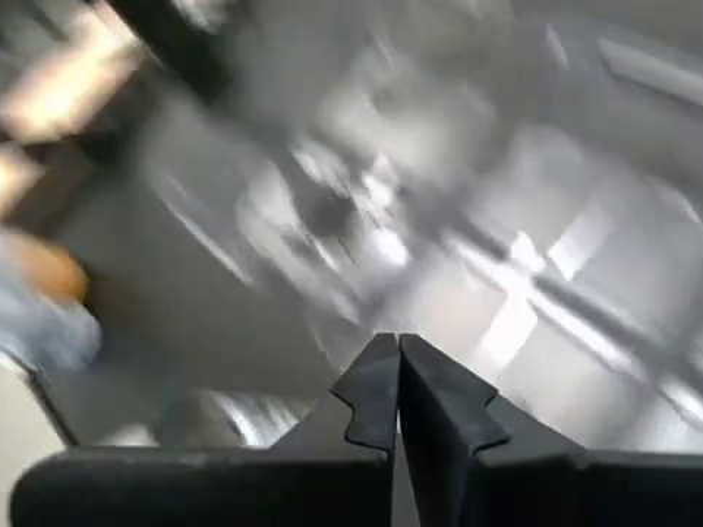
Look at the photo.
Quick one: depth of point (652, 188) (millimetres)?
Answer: About 351 mm
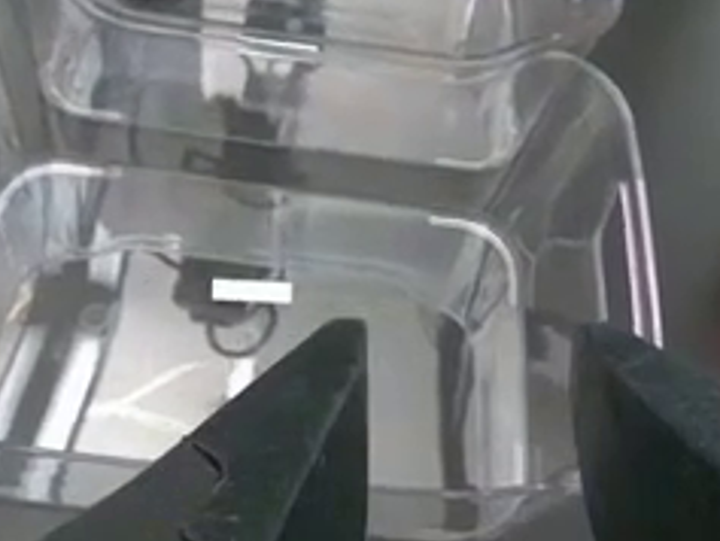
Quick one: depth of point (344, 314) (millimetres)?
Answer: About 408 mm
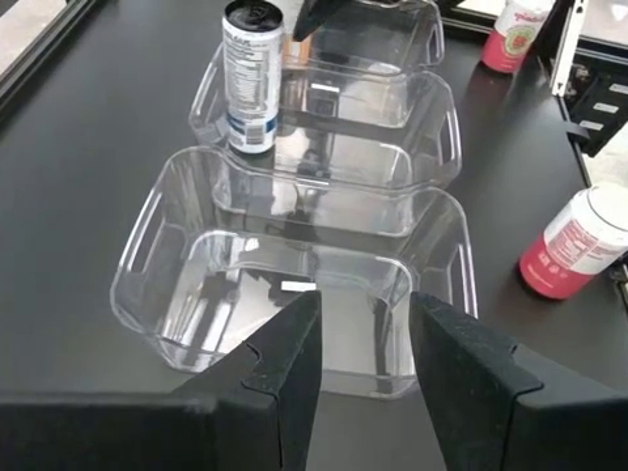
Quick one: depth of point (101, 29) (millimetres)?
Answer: About 600 mm
